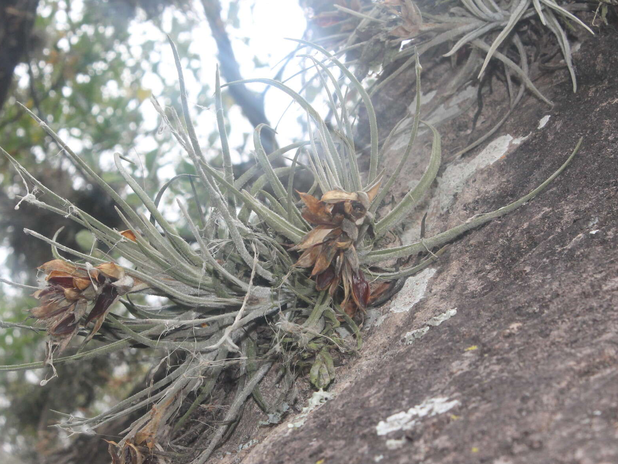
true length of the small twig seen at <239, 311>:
62 millimeters
